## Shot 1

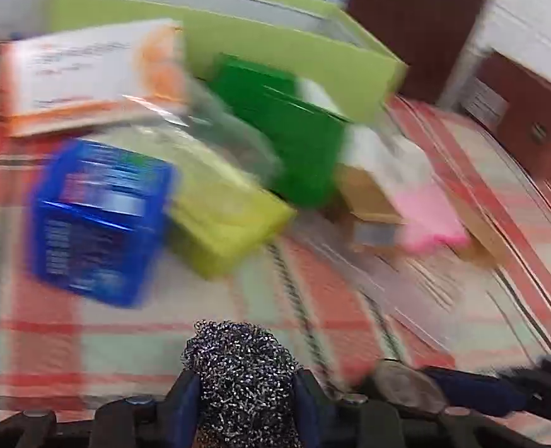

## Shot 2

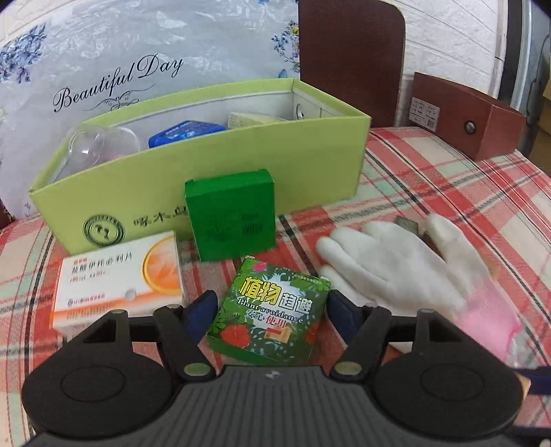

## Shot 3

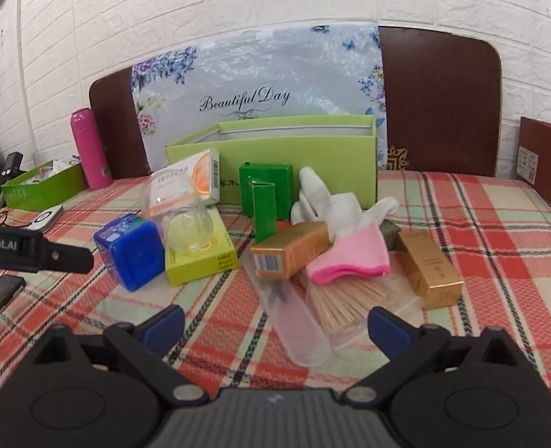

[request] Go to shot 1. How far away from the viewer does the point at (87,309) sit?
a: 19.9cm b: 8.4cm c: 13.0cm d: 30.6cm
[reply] a
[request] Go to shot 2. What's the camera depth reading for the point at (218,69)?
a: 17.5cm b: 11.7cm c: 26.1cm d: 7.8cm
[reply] c
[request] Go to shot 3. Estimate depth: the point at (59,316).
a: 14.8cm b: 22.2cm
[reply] b
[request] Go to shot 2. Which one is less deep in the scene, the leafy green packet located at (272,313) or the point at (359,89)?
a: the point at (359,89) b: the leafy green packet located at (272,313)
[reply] b
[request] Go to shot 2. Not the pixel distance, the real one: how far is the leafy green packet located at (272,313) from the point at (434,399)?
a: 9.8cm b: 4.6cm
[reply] a
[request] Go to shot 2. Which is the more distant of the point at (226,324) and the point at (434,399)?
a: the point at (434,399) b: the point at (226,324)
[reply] b
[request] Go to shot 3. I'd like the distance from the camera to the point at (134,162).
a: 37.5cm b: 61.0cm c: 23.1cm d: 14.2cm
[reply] b
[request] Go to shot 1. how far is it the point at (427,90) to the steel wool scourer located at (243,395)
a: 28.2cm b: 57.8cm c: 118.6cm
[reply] b
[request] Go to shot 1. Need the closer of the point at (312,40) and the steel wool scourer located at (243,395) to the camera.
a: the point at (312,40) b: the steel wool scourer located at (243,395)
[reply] b
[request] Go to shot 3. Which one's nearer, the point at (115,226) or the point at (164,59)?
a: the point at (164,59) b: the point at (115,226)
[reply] b
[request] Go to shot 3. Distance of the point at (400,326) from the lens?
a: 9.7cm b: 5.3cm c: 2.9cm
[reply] a
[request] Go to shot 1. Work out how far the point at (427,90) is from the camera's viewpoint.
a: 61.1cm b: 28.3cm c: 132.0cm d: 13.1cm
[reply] a
